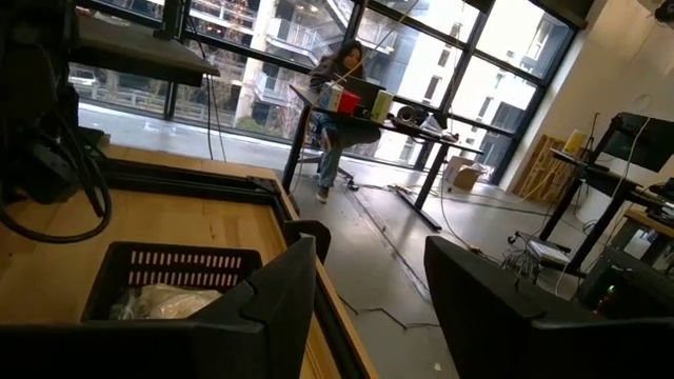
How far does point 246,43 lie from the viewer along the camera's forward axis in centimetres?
324.2

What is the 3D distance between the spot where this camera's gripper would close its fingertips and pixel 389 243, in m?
2.50

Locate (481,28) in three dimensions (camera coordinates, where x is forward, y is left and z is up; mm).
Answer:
(3958, -1610, 1870)

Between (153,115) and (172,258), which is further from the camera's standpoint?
(153,115)

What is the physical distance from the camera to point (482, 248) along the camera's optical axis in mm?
2990

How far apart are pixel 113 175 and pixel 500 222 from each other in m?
3.96

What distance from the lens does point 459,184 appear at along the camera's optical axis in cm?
458.1

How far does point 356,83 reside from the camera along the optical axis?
2366 mm

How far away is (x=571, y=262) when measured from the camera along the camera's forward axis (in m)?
2.90

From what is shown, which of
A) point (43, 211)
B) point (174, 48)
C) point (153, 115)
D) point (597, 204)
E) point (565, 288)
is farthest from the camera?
point (597, 204)

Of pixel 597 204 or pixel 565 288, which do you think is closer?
pixel 565 288

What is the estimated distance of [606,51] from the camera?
4517 millimetres

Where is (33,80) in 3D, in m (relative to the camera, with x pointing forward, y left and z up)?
(0.255, 0.235, 0.082)

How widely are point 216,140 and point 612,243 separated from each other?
341.9cm

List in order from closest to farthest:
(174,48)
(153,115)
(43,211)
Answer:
(43,211) → (174,48) → (153,115)

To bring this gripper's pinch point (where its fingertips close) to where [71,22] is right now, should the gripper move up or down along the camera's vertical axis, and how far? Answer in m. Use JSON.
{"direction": "up", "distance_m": 0.173}

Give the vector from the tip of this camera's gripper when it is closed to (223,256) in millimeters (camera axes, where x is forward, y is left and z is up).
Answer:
(291, 152, -61)

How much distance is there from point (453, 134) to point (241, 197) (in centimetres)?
269.6

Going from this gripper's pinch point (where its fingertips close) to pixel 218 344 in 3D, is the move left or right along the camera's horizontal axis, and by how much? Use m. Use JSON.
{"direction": "left", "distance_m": 0.026}

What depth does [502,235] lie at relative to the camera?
11.383ft

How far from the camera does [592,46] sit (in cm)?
442.6

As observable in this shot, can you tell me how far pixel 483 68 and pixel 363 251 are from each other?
320.7 centimetres

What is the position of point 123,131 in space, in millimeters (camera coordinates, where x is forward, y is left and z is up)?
(2764, 1801, 473)

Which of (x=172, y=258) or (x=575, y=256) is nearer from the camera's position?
(x=172, y=258)

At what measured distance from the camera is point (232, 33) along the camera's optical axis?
3.16 metres

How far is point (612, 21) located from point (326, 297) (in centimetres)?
573.8

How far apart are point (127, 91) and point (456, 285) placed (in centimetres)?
380.5
